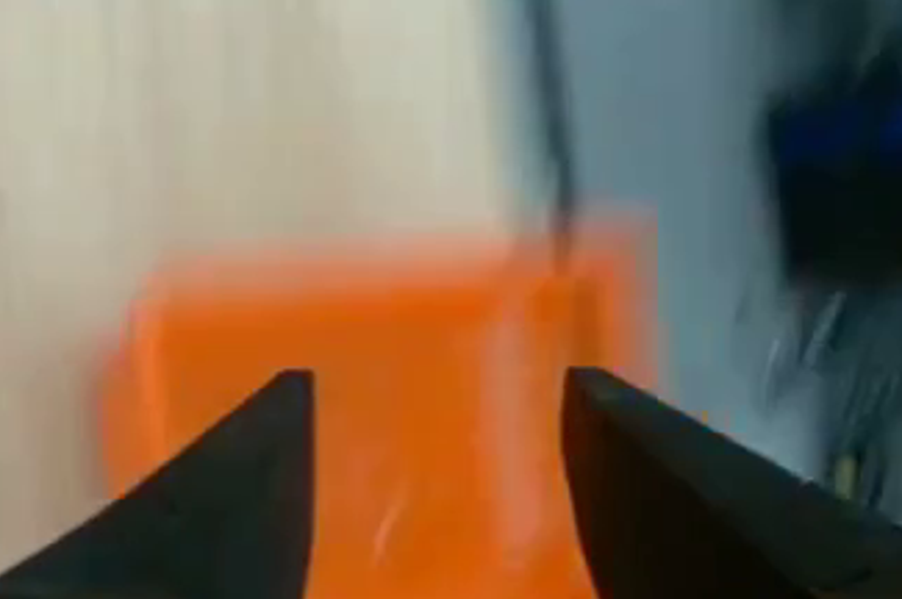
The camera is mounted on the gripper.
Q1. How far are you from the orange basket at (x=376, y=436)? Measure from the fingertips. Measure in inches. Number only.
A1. 7.0

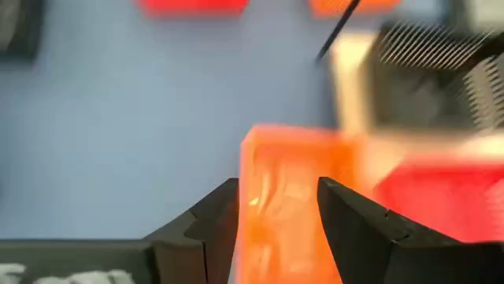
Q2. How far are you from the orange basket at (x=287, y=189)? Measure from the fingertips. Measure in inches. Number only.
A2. 6.6

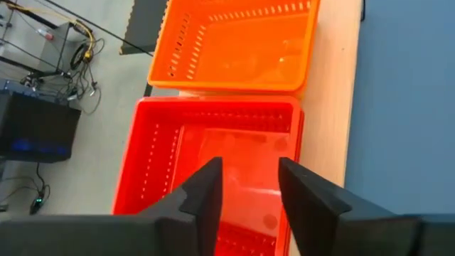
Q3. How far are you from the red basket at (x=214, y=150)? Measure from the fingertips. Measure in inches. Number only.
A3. 4.8

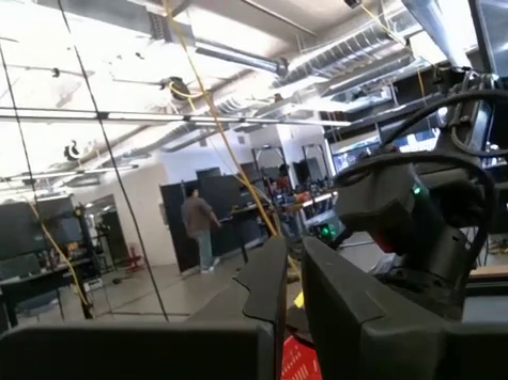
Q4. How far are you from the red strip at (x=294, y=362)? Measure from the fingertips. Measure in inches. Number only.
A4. 14.0

